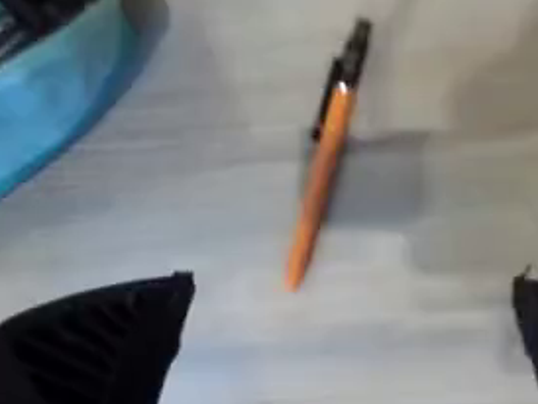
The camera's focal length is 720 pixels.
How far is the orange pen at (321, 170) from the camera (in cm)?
37.0
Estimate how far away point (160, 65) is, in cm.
36.8
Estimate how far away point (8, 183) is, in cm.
37.1
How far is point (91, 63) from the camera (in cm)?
31.6
